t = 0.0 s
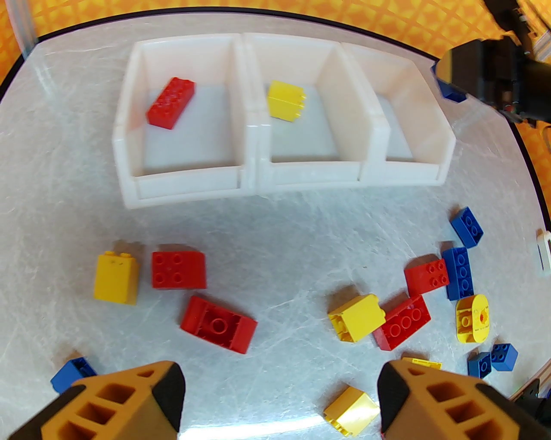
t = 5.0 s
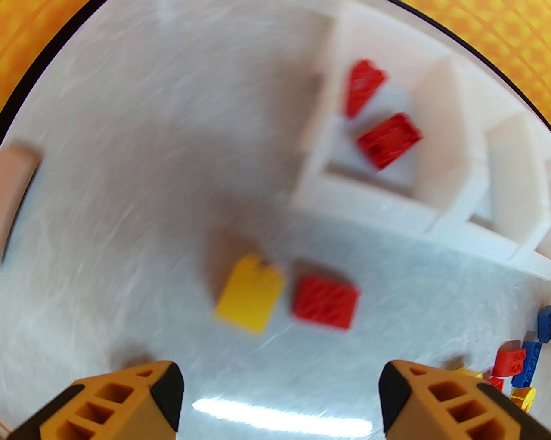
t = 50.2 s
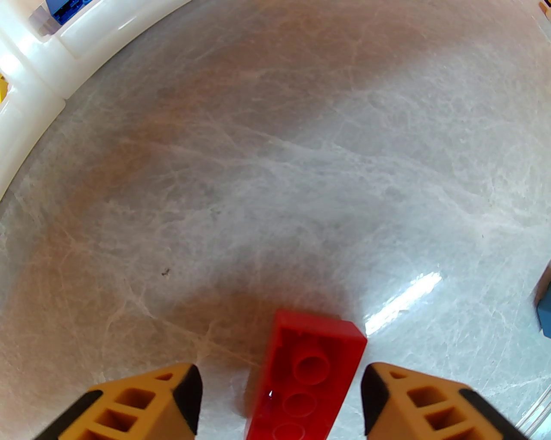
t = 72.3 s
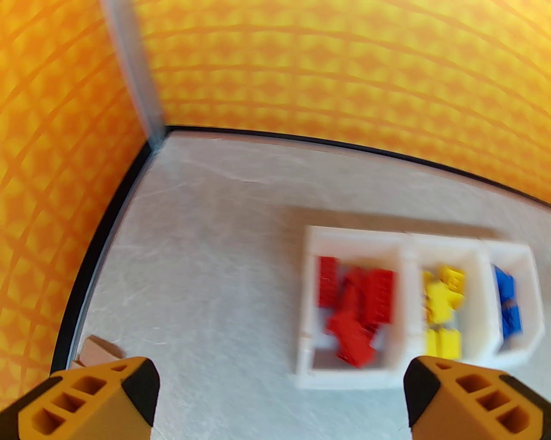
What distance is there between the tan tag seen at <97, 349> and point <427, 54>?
about 63.9 cm
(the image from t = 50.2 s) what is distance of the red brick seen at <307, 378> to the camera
about 8.8 cm
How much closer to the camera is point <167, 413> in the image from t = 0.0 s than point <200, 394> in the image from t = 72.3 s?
23.3 cm
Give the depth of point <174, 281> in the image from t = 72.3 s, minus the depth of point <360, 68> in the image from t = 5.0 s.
15.6 cm
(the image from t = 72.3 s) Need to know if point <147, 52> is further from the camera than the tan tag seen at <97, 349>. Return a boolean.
true
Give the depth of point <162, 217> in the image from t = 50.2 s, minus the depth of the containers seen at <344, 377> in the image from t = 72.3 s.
-16.5 cm
